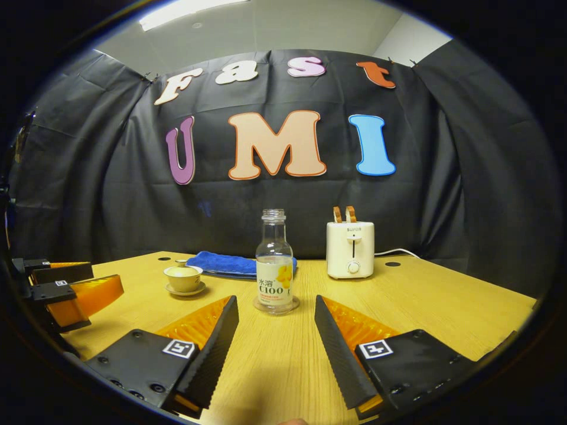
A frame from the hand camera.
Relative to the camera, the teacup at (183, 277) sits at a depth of 36 centimeters.
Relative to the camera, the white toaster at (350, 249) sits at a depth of 48 centimeters.
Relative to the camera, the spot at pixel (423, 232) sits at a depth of 67 centimeters.
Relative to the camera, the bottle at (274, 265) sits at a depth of 31 centimeters.
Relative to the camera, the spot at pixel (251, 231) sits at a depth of 75 centimeters.
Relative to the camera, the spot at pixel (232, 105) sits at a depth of 76 centimeters.
